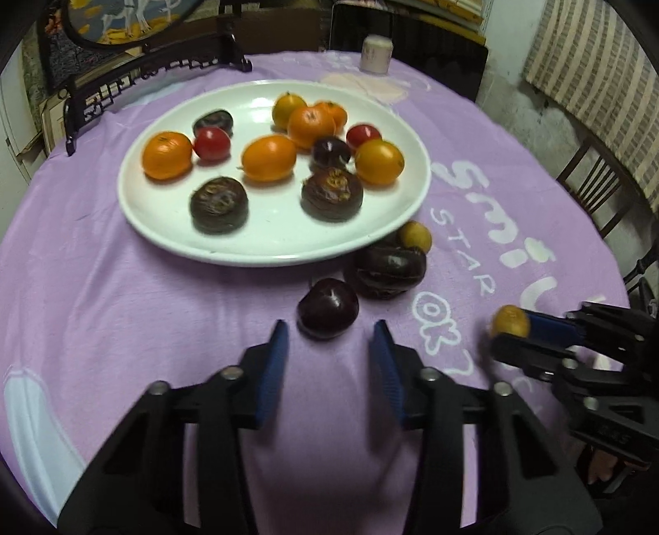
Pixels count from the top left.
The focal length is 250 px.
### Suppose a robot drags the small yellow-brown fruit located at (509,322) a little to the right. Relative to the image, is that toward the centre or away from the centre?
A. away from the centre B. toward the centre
A

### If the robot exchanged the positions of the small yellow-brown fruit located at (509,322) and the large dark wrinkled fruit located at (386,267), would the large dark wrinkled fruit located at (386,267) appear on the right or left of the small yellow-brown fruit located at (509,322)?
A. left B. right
B

